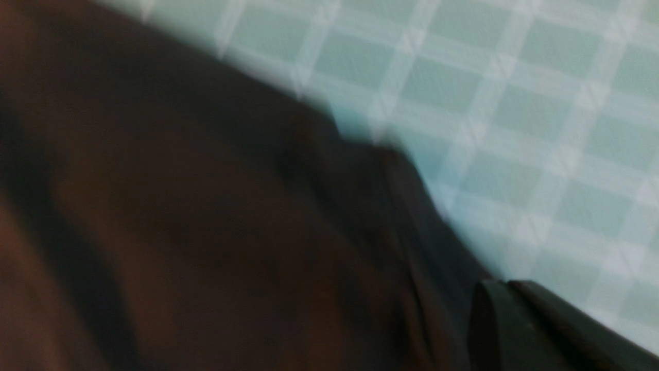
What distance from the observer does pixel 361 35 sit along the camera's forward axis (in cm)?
23.9

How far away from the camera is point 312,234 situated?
22.6 cm

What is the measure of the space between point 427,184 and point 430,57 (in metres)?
0.064

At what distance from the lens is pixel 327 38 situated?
24.0 centimetres

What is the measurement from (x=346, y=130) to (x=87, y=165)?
133 mm

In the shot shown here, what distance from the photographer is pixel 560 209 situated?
22.9 cm

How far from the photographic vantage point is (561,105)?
0.229m

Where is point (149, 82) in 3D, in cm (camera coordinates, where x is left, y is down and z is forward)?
(9.8, -5.8, 24.3)

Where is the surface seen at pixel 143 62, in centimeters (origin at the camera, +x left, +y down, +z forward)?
(10.1, -6.8, 24.3)

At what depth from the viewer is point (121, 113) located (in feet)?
0.791

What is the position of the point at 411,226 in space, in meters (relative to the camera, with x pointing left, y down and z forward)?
(-0.036, 0.016, 0.230)

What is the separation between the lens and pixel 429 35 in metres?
0.235

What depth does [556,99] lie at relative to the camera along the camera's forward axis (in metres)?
0.229

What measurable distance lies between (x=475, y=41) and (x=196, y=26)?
0.143m

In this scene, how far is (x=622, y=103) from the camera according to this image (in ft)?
0.741

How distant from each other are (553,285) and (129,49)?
24.5 cm

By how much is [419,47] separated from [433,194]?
0.074 m
